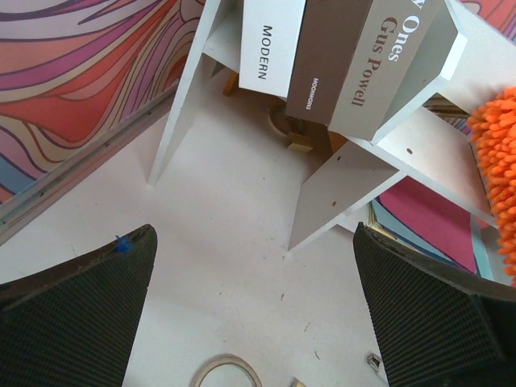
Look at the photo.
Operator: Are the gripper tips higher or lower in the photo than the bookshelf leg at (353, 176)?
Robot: In the photo, the gripper tips appear lower than the bookshelf leg at (353, 176).
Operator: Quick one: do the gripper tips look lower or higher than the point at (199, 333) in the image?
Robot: The gripper tips are higher in the image.
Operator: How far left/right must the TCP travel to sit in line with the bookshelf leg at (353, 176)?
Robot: I'd say 13.1 cm to the right.
